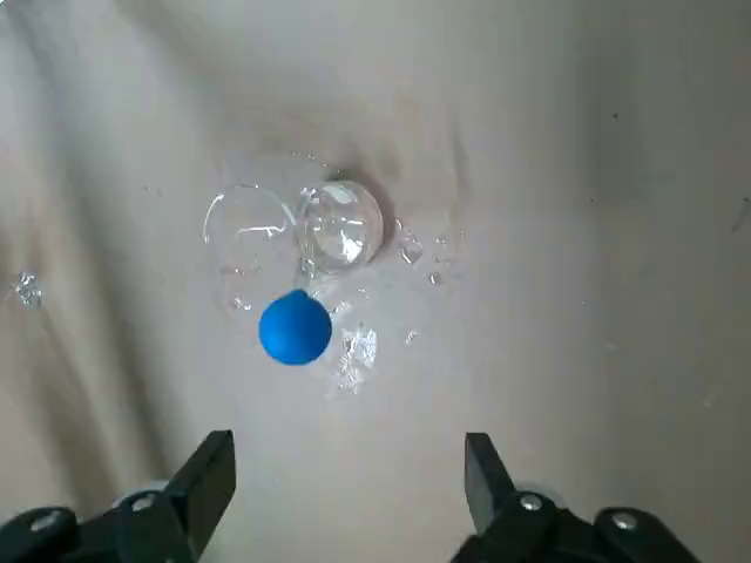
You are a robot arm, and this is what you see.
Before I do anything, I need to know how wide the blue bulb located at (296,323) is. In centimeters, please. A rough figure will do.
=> 3 cm
